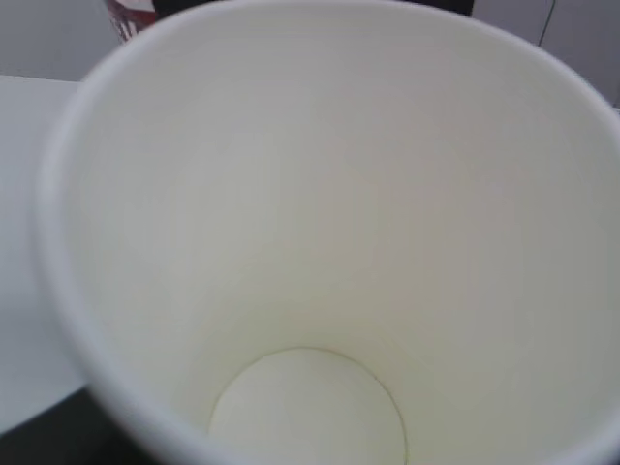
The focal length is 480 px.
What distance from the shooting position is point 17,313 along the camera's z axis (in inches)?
9.47

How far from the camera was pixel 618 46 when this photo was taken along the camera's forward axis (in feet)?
3.91

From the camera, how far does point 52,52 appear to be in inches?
22.36

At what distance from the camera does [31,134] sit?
37.8 centimetres

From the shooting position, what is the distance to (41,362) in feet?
0.72

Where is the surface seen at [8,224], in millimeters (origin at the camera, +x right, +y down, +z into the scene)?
(-183, 5, 292)

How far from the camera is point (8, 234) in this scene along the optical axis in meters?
0.28

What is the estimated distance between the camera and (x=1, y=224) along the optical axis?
290 mm

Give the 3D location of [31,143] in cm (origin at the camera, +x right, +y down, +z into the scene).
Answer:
(-21.2, -5.6, 36.7)

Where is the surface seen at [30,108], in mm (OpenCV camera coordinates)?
(-238, -92, 409)

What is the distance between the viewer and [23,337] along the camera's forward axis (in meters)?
0.23

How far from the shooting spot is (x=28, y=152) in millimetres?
358
